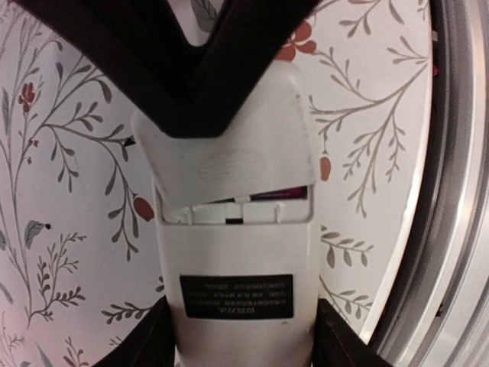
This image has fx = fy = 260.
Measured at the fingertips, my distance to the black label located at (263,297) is 2.3 centimeters.
